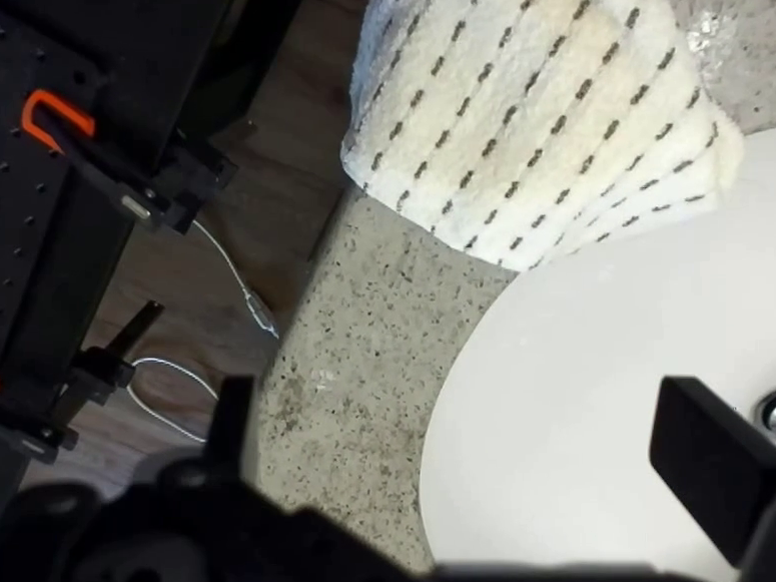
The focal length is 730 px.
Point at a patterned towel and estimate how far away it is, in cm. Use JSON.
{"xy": [530, 116], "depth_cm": 33.9}
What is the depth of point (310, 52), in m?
1.170
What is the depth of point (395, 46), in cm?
36.6
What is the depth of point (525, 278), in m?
0.408
